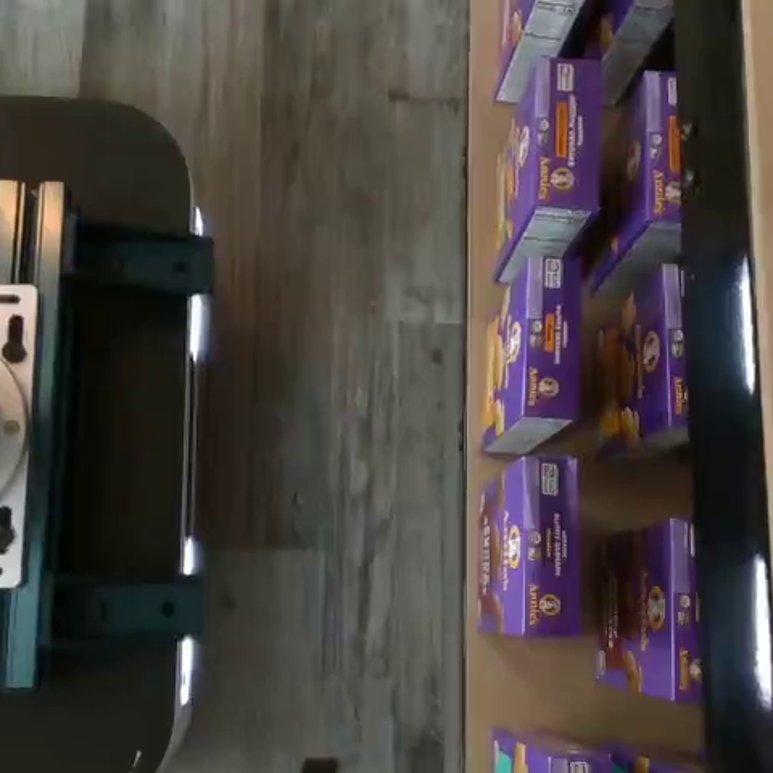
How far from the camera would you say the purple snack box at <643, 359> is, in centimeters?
85.0 cm
